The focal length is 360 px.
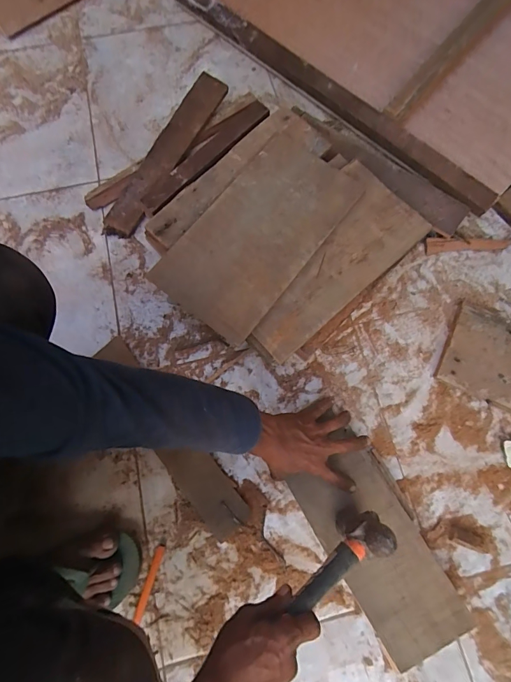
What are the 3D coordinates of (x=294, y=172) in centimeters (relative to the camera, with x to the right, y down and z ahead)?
(6.6, -29.0, 59.9)

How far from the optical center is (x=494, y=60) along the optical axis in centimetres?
65.3

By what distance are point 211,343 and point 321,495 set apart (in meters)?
0.290

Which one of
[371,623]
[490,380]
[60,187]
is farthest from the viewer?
[60,187]

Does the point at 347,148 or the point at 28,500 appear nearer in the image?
the point at 28,500

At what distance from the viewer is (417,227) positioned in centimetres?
59.5

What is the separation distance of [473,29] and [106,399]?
0.871 metres

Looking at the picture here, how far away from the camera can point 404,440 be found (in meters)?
0.587

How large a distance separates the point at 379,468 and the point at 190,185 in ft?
1.796

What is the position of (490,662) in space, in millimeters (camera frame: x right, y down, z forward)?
(319, 434, 520)

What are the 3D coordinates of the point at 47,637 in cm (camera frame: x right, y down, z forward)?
(-12.7, 18.1, 22.9)

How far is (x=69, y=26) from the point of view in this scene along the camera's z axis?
0.791 meters

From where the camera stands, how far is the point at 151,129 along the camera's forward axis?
71.2 centimetres

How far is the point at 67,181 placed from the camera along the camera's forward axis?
0.686 metres

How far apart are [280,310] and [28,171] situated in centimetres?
58.3

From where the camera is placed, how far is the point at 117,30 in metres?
0.768

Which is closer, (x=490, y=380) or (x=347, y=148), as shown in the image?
(x=490, y=380)

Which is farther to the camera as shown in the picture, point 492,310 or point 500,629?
point 492,310

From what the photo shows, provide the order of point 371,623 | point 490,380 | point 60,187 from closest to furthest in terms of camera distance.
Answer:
point 371,623 < point 490,380 < point 60,187

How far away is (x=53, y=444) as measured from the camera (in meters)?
0.262

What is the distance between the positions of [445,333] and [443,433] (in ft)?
0.551

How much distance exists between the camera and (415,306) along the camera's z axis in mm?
644

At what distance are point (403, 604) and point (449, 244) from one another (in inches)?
22.78
